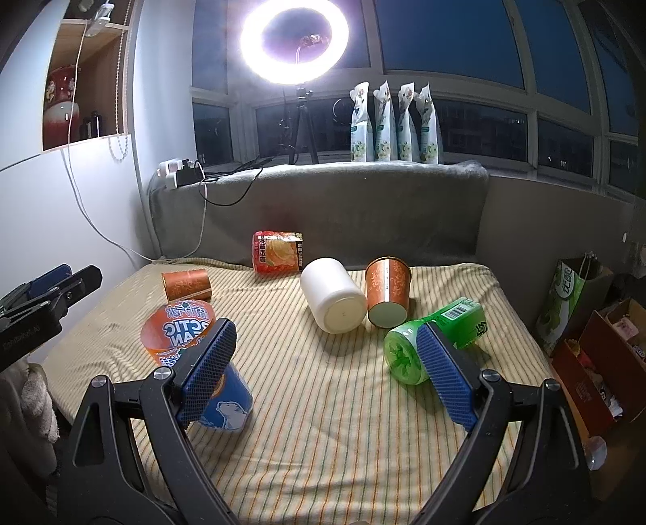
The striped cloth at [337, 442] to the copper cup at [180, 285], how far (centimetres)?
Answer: 34.1
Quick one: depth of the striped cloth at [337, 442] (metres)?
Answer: 0.180
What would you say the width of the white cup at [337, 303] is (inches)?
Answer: 2.6
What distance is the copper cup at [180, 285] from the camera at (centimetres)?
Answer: 37.1
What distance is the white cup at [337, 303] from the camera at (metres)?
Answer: 0.294
